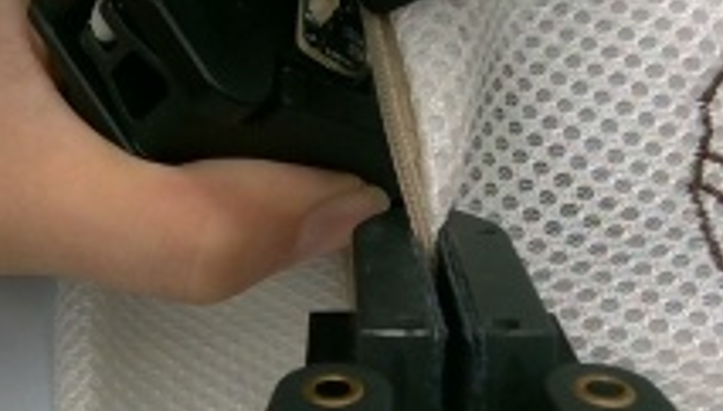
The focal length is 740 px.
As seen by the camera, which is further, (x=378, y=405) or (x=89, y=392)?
(x=89, y=392)

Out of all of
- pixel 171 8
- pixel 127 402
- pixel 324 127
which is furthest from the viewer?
pixel 127 402

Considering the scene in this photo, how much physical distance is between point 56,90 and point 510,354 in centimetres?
6.8

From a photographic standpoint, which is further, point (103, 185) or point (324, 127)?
point (324, 127)

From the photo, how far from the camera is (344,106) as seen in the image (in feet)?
0.41

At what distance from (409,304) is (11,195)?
0.177ft

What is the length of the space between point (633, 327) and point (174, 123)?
0.10 metres

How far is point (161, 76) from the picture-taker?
90 mm

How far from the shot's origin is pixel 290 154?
11.3cm

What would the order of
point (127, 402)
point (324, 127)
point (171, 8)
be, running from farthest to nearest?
point (127, 402), point (324, 127), point (171, 8)

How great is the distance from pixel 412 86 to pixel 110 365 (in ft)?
0.32

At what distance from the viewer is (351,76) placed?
12.6cm

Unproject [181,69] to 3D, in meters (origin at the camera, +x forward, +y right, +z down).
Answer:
(0.086, -0.021, -0.016)

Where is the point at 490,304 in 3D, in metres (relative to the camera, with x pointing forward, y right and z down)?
(0.104, 0.018, 0.014)

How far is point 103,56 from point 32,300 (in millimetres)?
113

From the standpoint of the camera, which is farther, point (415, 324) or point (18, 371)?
point (18, 371)

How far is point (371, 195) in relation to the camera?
0.14 metres

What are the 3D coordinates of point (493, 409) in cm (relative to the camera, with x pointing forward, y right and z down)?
(9.6, 1.7, 2.7)

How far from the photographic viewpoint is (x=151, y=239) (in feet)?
0.30

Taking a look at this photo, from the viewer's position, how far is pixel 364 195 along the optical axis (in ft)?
0.44

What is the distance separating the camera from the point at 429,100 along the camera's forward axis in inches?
4.99

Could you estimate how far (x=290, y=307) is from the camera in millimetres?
164

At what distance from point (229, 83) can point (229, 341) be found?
0.300 ft
